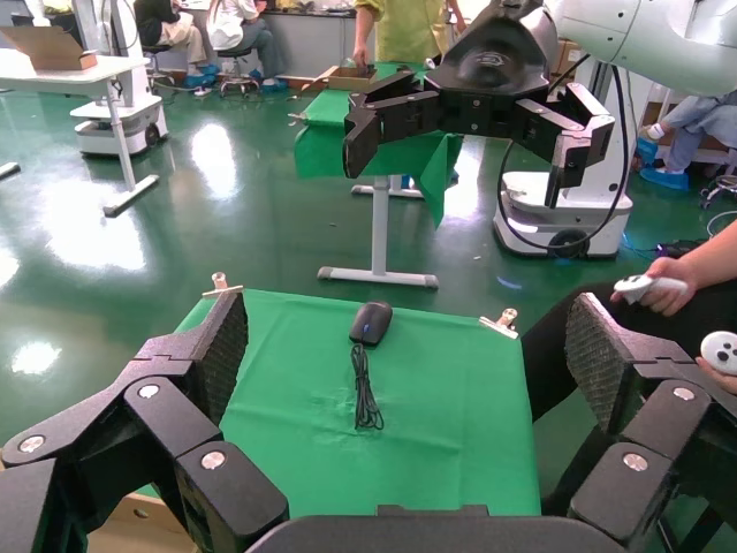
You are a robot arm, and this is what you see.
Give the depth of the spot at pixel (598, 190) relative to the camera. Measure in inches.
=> Depth: 97.2 inches.
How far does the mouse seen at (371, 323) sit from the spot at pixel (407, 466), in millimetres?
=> I'd say 271 millimetres.
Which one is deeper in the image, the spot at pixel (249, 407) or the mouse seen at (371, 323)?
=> My answer is the mouse seen at (371, 323).
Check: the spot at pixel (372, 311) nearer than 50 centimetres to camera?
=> no
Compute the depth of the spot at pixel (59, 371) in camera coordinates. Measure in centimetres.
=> It's roughly 195.1 centimetres from the lens.
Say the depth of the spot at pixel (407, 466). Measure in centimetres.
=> Roughly 65.8 centimetres from the viewpoint.
